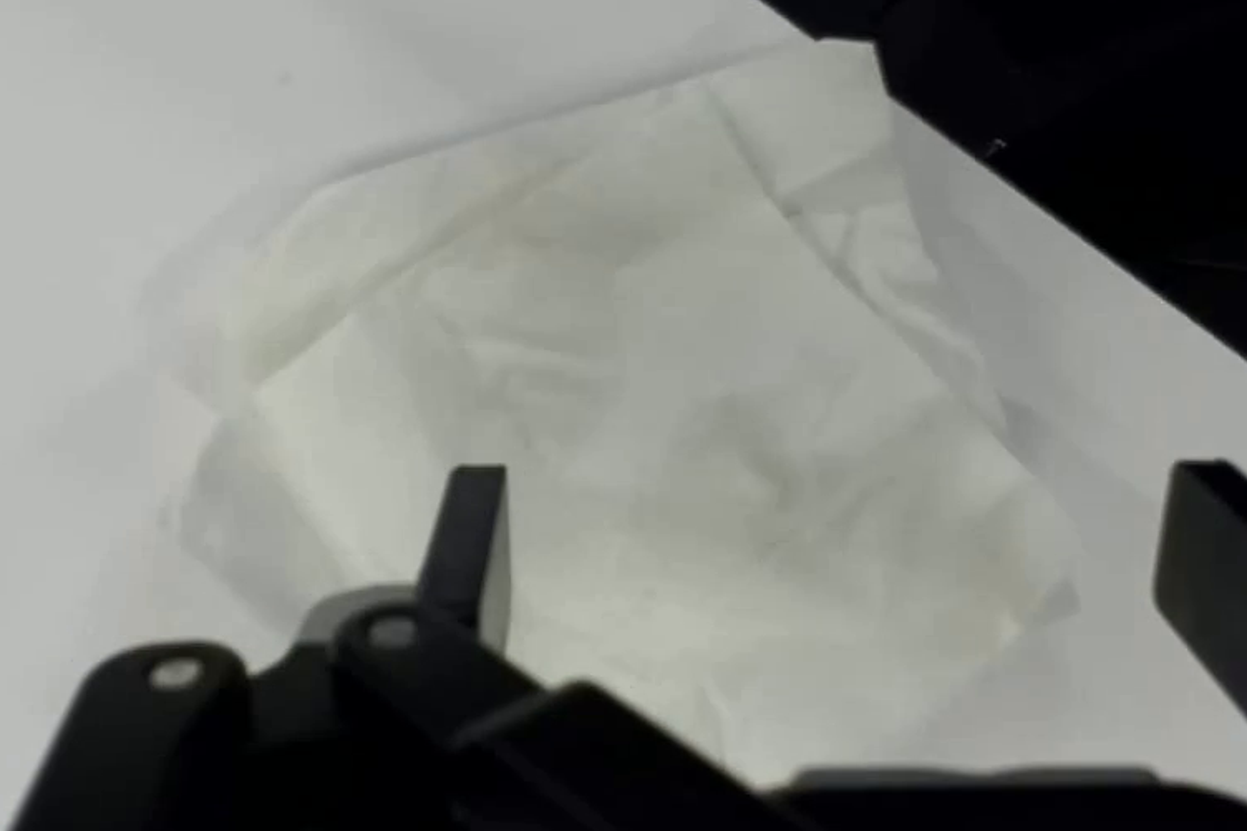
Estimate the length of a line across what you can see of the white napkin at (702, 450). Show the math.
Real size ≈ 13.5 cm
Opposite edges: (234, 583), (977, 372)
Size in the image = √((977 − 234)² + (583 − 372)²) = 772 px
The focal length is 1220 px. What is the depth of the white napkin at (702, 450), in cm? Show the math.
Distance = focal length × real size / size in the image = 1220 × 13.5 / 772 = 21.3 cm
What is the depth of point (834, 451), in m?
0.217
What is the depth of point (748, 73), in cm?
22.1
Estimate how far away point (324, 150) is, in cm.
21.1
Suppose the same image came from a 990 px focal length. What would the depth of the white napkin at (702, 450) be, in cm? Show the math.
Distance = focal length × real size / size in the image = 990 × 13.5 / 772 = 17.3 cm
